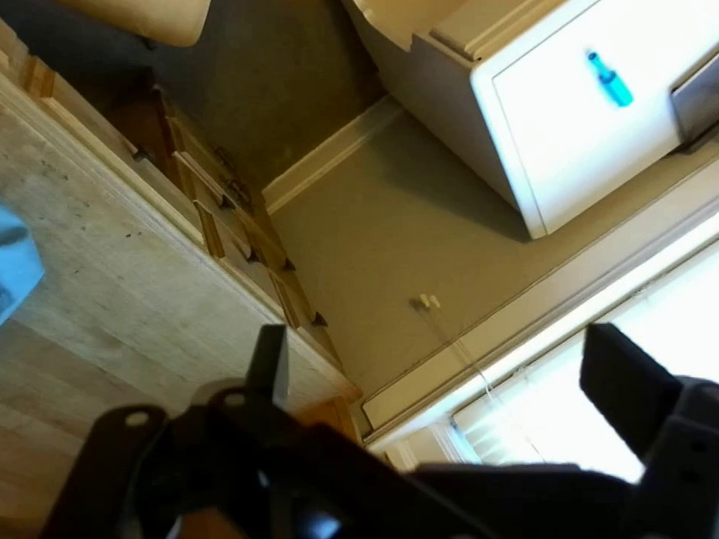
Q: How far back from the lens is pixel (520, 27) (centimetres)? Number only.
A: 71.8
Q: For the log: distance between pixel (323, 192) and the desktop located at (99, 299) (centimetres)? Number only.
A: 77.9
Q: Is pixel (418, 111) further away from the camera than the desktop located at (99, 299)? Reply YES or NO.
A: YES
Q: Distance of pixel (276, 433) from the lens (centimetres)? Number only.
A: 9.9
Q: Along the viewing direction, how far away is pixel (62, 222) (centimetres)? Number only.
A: 53.3
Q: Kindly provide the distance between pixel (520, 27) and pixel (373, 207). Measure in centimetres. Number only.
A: 55.0
